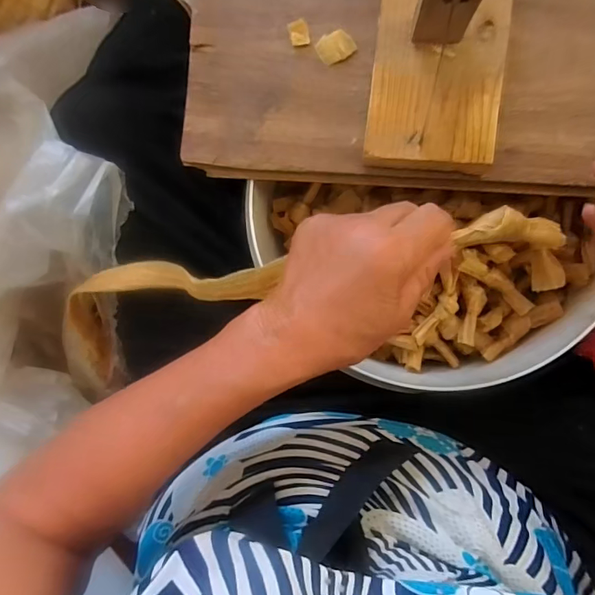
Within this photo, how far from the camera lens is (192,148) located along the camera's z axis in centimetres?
34.8

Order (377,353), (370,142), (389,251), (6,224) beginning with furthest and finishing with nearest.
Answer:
(377,353) → (6,224) → (370,142) → (389,251)

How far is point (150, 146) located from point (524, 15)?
0.325m

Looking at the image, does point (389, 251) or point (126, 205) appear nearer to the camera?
point (389, 251)

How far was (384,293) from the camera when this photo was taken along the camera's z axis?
231 millimetres

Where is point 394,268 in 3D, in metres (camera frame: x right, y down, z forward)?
(0.049, -0.014, 0.227)

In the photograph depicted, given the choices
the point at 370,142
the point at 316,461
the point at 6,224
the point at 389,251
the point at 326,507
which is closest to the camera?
the point at 389,251

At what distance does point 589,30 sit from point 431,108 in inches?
5.14

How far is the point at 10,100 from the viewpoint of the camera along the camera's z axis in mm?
378

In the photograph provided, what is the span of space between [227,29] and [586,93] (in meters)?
0.267

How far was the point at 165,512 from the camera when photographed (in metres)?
0.355

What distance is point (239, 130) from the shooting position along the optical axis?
0.347m

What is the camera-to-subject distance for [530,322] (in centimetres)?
39.2

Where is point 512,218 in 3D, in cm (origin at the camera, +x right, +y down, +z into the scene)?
(12.2, -4.5, 25.5)

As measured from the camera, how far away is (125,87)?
0.454 m

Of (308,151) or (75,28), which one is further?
(75,28)

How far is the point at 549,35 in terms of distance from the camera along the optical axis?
32.3cm

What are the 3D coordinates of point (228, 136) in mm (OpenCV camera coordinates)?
(-54, -125, 348)

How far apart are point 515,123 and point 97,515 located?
0.372 m

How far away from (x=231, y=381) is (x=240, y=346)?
20 mm

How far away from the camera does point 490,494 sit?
28.5 centimetres

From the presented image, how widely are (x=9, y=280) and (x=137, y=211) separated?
127 mm

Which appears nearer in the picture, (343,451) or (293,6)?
(343,451)
